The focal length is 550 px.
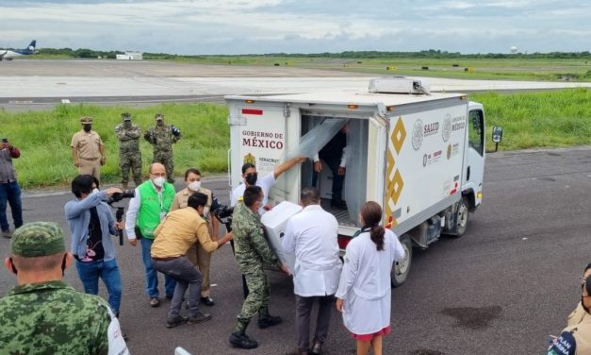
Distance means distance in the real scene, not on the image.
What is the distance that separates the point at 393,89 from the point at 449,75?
64.3m

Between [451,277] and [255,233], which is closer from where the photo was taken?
[255,233]

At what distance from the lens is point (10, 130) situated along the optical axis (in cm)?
1852

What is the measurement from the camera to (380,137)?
6113 mm

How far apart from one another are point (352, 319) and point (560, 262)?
4.95m

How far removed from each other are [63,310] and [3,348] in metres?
0.29

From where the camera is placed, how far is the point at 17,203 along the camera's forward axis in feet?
30.9

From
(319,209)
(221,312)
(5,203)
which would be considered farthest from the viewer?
(5,203)

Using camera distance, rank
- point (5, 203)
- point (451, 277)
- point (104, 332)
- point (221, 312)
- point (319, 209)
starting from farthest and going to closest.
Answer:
1. point (5, 203)
2. point (451, 277)
3. point (221, 312)
4. point (319, 209)
5. point (104, 332)

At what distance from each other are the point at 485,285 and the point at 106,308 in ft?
19.8

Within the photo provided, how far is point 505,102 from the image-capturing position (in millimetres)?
27984

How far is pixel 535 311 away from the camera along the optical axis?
672 cm

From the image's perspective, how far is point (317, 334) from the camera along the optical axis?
5.54 m

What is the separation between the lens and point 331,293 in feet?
17.2

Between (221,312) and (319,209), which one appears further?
(221,312)

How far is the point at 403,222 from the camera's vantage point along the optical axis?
6.91m

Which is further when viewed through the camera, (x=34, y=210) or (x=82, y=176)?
(x=34, y=210)

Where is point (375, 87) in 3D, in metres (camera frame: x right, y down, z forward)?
(1.22, -1.37, 8.41)

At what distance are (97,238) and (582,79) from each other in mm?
65857

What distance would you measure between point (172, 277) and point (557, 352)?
395cm

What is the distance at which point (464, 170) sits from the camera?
8961mm

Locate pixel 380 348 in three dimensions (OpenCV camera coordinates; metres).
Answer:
(0.78, 1.58, 5.11)

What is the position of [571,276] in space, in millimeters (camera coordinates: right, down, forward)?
(3945, 1407, 7898)
